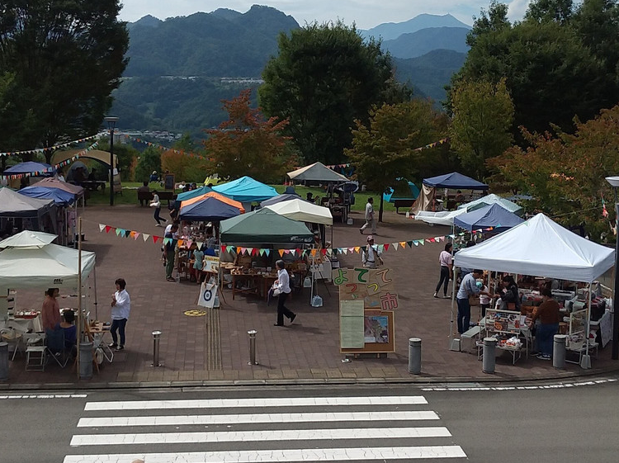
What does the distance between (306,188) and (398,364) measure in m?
33.4

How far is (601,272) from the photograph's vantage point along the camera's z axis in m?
15.9

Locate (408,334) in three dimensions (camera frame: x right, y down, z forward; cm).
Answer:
(231, 239, 1774)

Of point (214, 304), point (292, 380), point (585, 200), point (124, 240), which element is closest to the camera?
point (292, 380)

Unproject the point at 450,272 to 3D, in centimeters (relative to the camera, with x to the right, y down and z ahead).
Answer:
(407, 119, 2199)

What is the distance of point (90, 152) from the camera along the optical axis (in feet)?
144

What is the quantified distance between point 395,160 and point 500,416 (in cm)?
2433

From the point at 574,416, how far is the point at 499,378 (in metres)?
2.08

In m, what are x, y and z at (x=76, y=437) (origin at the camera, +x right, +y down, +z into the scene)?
(-3.51, 3.10, 11.70)

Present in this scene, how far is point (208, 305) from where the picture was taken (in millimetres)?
17406

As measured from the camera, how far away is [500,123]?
41997 millimetres

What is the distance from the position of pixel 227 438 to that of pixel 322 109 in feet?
143

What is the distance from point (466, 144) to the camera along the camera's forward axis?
1672 inches

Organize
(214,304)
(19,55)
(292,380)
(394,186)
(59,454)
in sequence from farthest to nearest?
(19,55) → (394,186) → (214,304) → (292,380) → (59,454)

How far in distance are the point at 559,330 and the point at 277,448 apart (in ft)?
25.7

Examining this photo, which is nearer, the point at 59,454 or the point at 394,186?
the point at 59,454

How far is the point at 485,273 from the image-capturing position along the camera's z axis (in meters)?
22.1

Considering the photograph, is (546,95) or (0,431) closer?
(0,431)

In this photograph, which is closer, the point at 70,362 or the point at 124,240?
the point at 70,362

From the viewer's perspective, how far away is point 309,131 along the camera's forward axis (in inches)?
2141

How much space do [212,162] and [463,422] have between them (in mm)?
27737

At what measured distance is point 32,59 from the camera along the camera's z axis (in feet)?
147

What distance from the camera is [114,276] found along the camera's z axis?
922 inches
